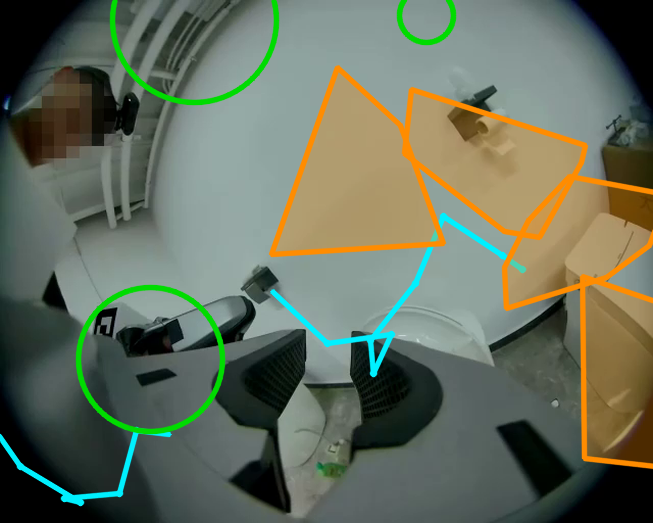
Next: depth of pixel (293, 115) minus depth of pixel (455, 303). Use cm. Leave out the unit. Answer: -7.7
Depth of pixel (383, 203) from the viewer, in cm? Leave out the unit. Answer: 49.1
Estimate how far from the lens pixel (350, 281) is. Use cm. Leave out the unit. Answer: 64.8
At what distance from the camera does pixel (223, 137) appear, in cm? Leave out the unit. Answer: 55.9
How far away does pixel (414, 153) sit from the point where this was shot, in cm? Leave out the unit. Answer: 39.4
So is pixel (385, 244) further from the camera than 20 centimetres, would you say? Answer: Yep
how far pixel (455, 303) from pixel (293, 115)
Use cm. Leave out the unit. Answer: 98.2
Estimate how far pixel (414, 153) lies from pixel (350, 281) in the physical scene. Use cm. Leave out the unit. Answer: 52.8
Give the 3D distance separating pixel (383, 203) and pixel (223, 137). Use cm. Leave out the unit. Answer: 80.7
